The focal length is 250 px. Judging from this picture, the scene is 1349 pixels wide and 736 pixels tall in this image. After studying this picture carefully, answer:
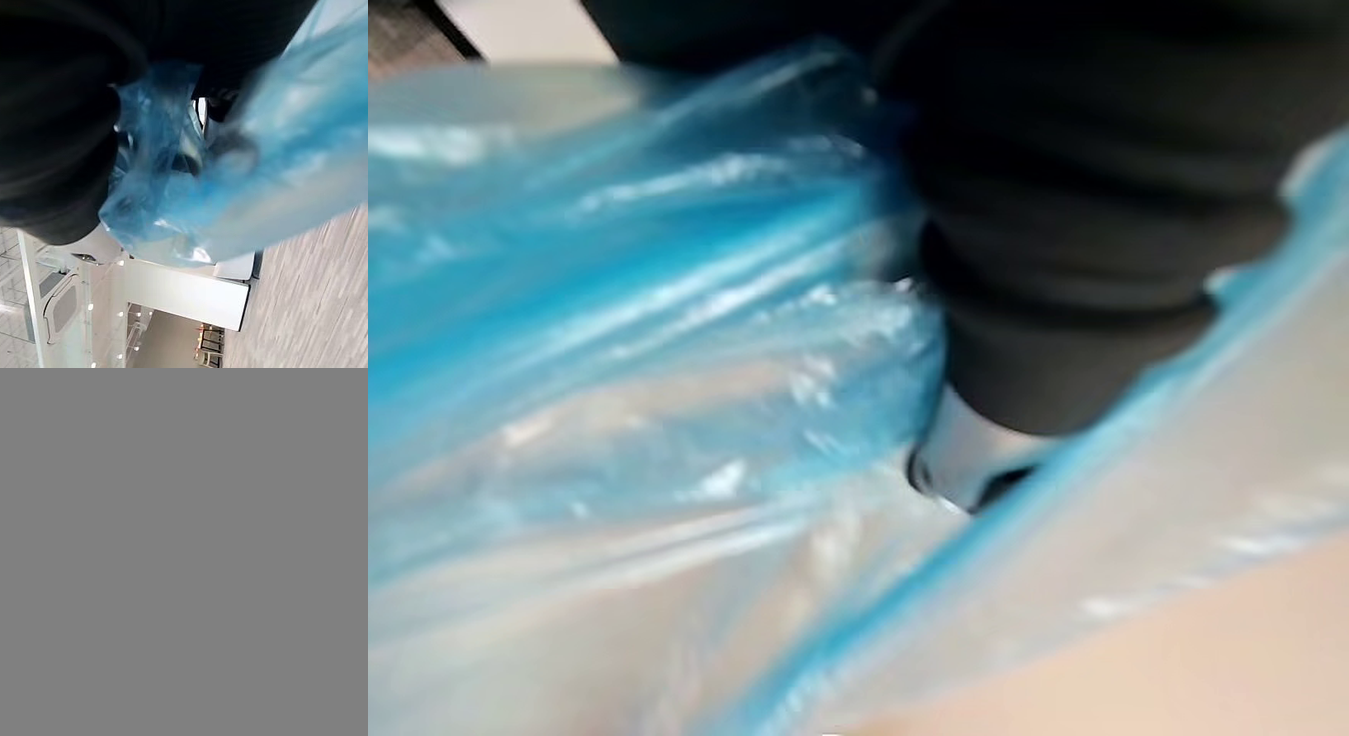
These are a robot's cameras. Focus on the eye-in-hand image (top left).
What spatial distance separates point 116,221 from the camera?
0.314 ft

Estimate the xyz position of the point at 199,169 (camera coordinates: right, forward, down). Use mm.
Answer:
(6, 98, -5)

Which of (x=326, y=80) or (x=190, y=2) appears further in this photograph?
(x=326, y=80)

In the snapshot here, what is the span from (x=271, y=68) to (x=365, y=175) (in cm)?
5.6

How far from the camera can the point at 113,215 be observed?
95 millimetres

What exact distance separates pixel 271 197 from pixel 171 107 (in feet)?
0.16

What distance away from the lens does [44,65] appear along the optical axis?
0.04 m

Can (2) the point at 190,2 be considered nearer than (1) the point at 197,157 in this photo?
Yes

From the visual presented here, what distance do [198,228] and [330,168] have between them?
0.05 metres

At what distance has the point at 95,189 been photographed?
0.07 metres

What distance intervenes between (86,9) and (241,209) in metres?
0.08

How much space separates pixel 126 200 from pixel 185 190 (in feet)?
0.08

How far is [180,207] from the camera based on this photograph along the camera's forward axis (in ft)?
0.32

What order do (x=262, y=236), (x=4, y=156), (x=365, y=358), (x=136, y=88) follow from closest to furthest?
1. (x=4, y=156)
2. (x=136, y=88)
3. (x=262, y=236)
4. (x=365, y=358)

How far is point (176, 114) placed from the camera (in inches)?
3.45

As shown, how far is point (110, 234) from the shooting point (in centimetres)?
10.7

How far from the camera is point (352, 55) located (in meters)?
0.09

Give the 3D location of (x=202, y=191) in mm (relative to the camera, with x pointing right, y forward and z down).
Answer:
(7, 96, 3)

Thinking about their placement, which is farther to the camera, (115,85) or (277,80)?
(277,80)

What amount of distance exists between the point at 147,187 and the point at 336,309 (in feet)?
6.27

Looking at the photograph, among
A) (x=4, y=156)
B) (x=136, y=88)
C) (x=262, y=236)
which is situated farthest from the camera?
(x=262, y=236)

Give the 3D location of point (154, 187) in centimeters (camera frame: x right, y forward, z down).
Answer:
(-1.2, 9.7, 0.1)

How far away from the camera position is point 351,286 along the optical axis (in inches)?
59.28
